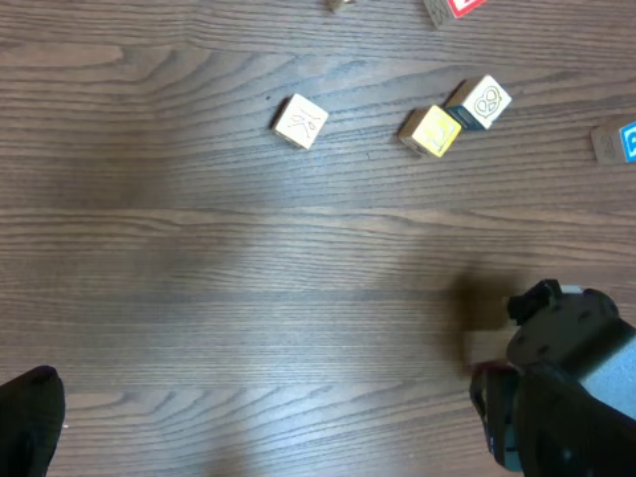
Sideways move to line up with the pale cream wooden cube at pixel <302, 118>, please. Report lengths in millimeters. 15 millimeters to the right
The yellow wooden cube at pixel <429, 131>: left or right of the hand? Right
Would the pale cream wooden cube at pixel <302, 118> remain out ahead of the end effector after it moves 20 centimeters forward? Yes
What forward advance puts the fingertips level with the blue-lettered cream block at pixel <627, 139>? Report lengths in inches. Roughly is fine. 11 inches
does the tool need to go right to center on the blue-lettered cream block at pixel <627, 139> Yes
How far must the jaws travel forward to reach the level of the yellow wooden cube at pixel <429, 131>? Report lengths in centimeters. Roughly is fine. 26 centimeters
